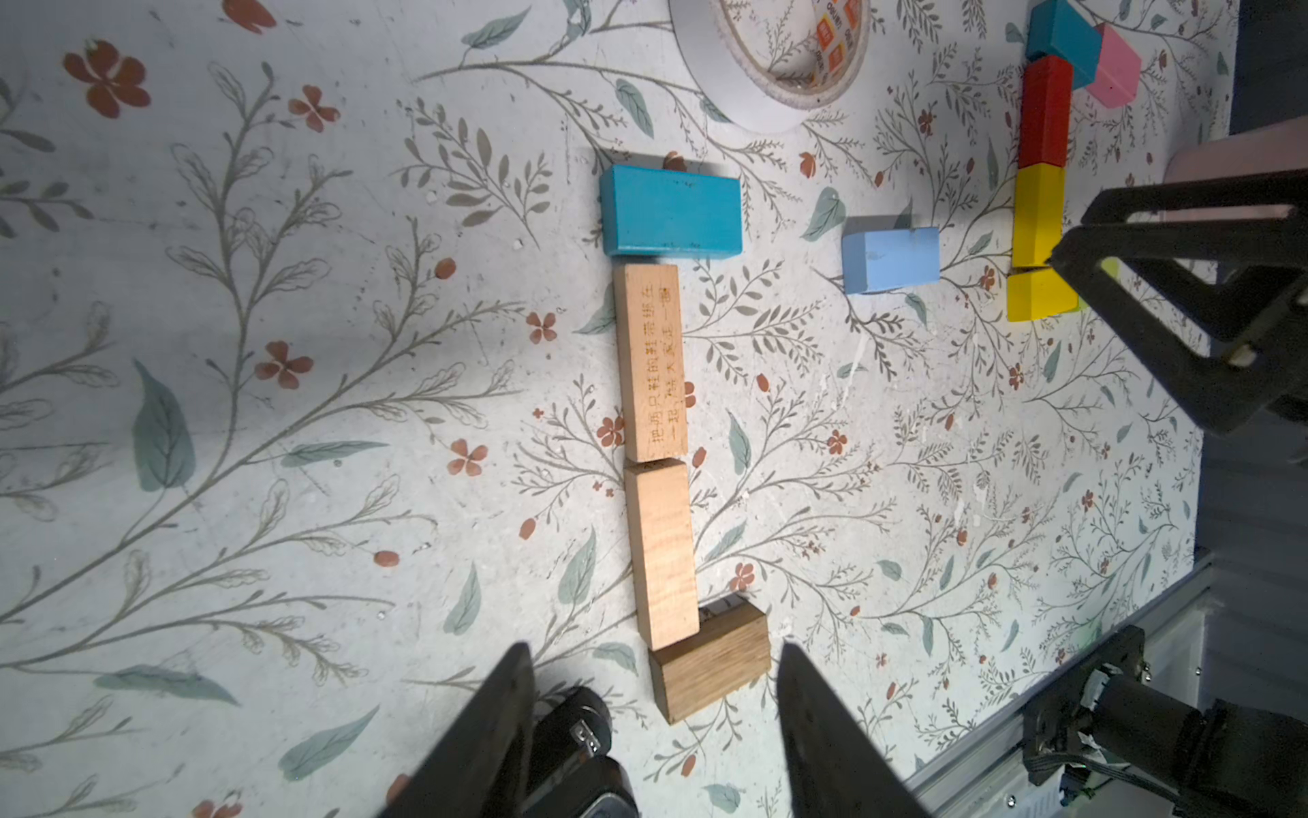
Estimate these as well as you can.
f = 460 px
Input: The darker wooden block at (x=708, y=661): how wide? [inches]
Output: 1.3 inches
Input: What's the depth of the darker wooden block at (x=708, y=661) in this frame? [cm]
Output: 21.0 centimetres
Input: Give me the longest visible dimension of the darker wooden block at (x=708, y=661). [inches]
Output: 2.4 inches
